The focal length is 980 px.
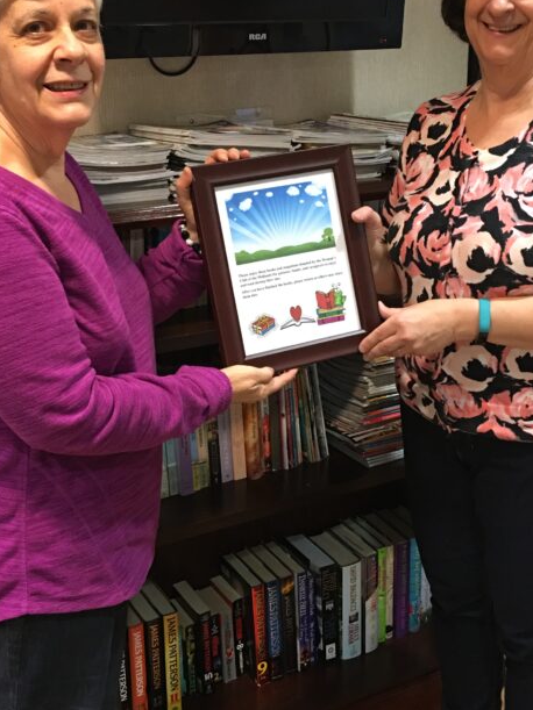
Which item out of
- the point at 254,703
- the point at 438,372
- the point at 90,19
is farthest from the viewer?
the point at 254,703

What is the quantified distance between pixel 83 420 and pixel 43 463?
118mm

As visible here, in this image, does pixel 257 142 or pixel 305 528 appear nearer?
pixel 257 142

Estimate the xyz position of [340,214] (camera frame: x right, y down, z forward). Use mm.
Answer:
(120, -230, 1594)

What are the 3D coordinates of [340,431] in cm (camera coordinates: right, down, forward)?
(16, 16, 208)

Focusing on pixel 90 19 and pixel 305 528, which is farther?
pixel 305 528

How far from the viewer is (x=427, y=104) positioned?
1693 mm

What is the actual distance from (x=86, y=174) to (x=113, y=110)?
0.35 m

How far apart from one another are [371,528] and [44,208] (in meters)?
1.28

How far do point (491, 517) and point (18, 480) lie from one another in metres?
0.80

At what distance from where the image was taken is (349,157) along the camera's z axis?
62.4 inches

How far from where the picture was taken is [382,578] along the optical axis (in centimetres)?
217

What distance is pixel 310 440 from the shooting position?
205cm

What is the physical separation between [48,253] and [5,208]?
0.08 meters

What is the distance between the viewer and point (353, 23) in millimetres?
1904

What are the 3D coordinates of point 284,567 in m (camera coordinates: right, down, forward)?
(0.04, 0.46, 2.11)

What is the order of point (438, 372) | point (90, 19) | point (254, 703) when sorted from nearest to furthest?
point (90, 19) → point (438, 372) → point (254, 703)

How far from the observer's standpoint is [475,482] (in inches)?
65.4

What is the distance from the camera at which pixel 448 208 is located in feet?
5.08

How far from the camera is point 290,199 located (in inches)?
61.1

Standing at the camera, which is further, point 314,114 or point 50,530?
point 314,114

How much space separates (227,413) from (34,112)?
2.81 feet

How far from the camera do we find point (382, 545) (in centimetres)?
217
